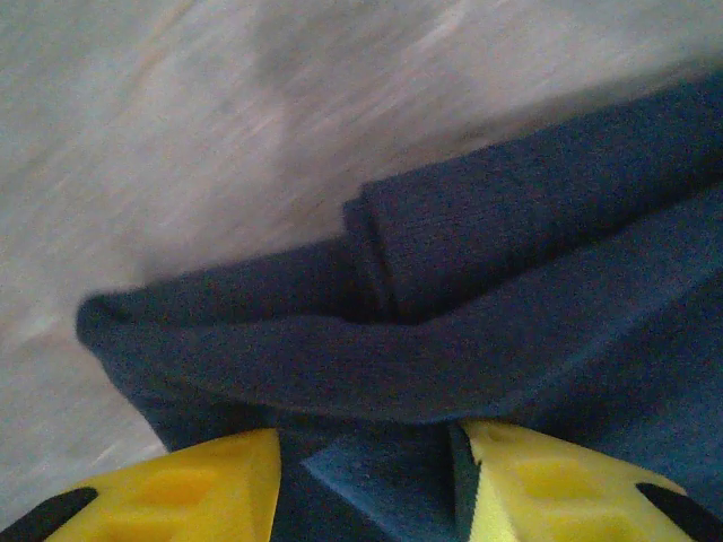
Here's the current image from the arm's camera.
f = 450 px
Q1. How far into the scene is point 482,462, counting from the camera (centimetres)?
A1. 6.9 centimetres.

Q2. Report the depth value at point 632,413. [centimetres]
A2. 8.4 centimetres.

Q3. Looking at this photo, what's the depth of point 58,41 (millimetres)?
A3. 66 millimetres.

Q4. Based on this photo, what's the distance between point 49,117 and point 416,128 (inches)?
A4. 2.3 inches.

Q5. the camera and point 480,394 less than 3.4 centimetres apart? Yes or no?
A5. No.

